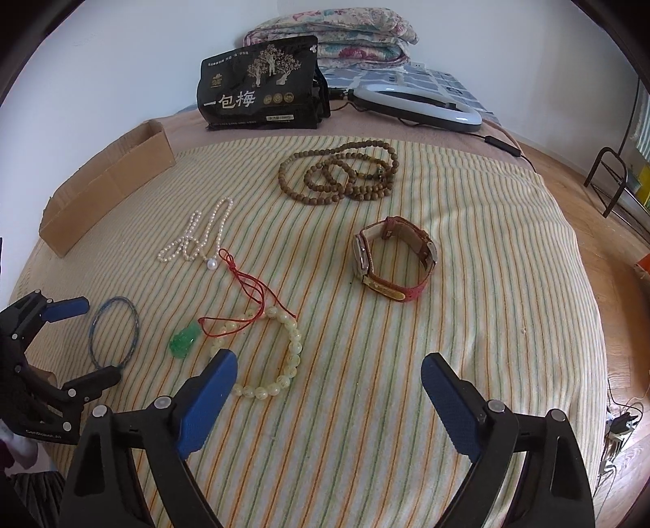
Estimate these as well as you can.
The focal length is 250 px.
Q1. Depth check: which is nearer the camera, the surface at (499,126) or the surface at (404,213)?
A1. Of the surface at (499,126) and the surface at (404,213), the shallower in depth is the surface at (404,213).

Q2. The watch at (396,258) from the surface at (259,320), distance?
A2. The straight-line distance between the watch at (396,258) and the surface at (259,320) is 105 mm.

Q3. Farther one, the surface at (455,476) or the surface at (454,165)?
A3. Of the two, the surface at (455,476) and the surface at (454,165), the farther is the surface at (454,165).

